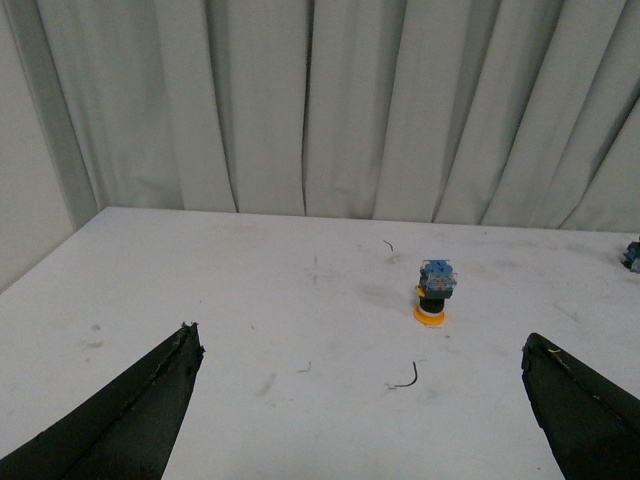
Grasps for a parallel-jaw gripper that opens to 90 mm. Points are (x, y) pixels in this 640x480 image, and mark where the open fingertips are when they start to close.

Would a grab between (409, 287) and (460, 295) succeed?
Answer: Yes

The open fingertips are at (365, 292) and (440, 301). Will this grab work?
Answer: No

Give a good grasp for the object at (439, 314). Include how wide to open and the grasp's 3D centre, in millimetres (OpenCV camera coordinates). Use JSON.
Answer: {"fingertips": [[397, 285], [470, 291]], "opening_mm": 84, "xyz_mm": [133, 50, 464]}

